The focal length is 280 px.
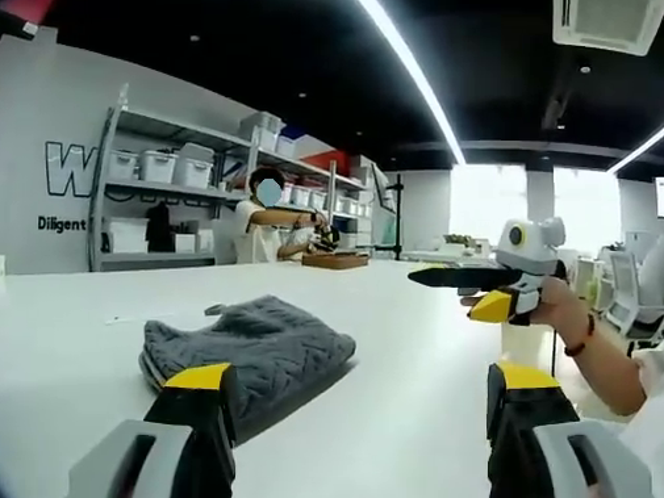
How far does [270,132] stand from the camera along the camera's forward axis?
2827mm

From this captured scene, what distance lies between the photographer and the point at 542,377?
2.95 inches

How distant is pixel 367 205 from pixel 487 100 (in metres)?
2.67

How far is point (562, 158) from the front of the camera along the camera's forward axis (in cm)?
391.5

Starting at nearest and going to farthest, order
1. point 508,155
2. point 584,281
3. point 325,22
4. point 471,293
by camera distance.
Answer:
1. point 471,293
2. point 325,22
3. point 584,281
4. point 508,155

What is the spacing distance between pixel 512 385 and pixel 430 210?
5.41 meters

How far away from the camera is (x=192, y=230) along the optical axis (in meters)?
2.57

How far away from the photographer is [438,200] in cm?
506.0

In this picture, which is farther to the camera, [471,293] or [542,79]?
[542,79]

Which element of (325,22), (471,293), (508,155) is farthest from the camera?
(508,155)

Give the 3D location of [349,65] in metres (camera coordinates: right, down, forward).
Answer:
(0.141, -2.026, 2.590)

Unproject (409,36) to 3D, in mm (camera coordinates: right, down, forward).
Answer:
(689, -2059, 2030)

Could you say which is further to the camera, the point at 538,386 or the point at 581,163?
the point at 581,163

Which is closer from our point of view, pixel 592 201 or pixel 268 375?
pixel 268 375

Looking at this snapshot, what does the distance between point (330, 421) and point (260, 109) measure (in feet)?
12.63

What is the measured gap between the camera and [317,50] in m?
2.33

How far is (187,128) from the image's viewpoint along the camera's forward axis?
6.753ft

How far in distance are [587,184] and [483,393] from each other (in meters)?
6.16

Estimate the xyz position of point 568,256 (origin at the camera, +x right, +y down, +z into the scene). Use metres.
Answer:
(4.561, 0.168, 3.965)

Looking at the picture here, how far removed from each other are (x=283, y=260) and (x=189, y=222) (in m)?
1.55

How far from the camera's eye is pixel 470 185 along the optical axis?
4.85 metres

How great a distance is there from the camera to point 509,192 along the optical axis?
4.50 metres

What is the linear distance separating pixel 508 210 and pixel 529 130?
161.6 cm
